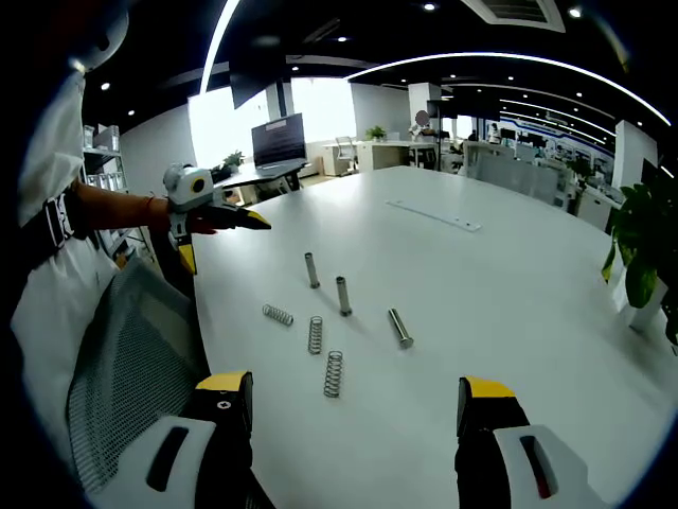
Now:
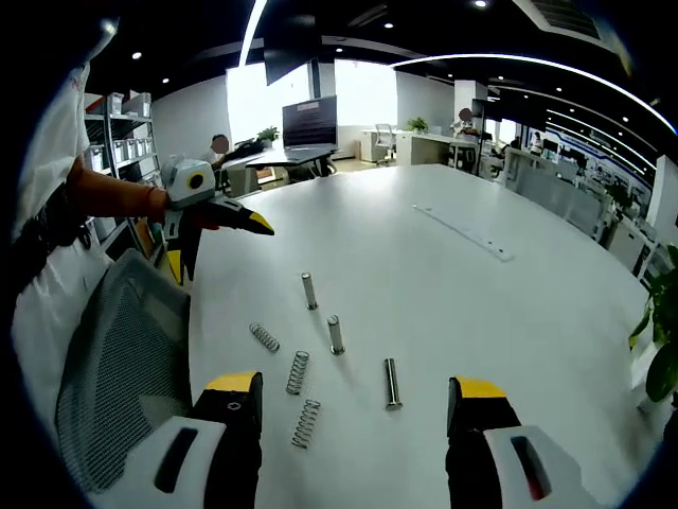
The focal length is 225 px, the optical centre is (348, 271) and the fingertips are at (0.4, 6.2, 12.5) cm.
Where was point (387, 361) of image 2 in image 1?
[390, 311]
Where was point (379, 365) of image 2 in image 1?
[384, 316]
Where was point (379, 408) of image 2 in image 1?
[393, 348]
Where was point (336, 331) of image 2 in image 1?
[343, 293]
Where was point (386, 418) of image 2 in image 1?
[400, 355]
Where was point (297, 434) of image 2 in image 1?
[327, 386]
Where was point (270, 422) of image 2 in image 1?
[299, 382]
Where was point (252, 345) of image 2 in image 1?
[266, 325]
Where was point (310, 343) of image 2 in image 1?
[321, 312]
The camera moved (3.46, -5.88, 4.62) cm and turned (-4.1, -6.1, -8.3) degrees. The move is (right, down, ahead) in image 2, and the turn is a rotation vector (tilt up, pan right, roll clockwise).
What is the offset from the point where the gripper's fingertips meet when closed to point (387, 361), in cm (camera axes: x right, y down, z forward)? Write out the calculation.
Same point in image 1: (390, 311)
Lens distortion: too large to triangulate
Depth by eye ≈ 23.6 cm
Right of the camera ≈ 4.4 cm
Down from the camera ≈ 10.1 cm
Offset = (right, down, depth) - fingertips = (4.4, 10.1, 23.6) - (0.4, 6.2, 12.5) = (4.0, 3.9, 11.1) cm
Would closing now pinch that exact spot? no
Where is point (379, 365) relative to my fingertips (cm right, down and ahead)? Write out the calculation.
Same point in image 1: (384, 316)
Lens distortion: too large to triangulate
Depth by eye ≈ 24.0 cm
Right of the camera ≈ 3.5 cm
Down from the camera ≈ 10.7 cm
Offset = (right, down, depth) - fingertips = (3.5, 10.7, 24.0) - (0.4, 6.2, 12.5) = (3.1, 4.5, 11.5) cm
Would closing now pinch that exact spot? no
